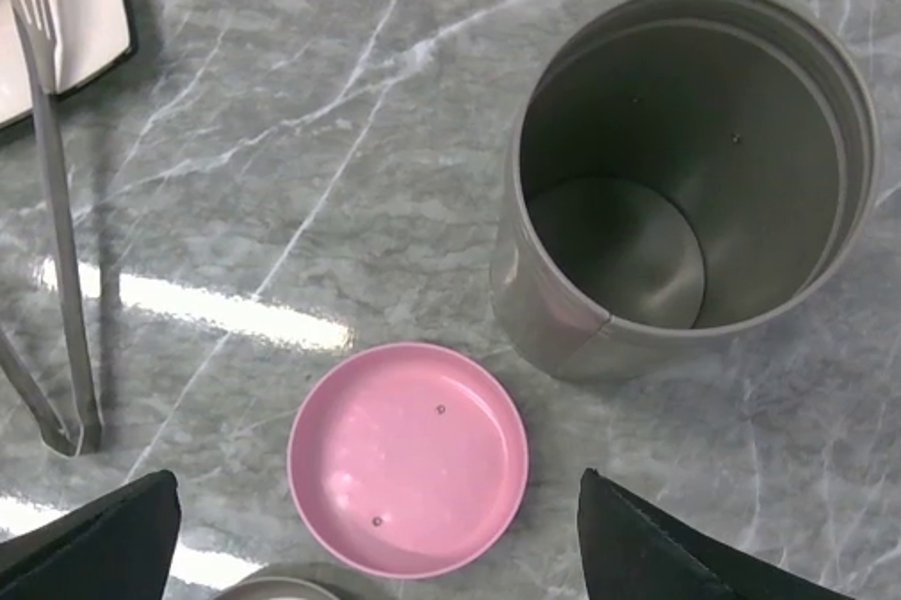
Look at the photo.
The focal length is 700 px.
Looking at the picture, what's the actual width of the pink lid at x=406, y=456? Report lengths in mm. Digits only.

113

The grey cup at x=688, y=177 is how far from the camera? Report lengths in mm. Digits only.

313

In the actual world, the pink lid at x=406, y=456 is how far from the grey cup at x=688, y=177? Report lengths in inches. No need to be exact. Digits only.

7

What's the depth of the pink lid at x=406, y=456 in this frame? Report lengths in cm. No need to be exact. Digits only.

35

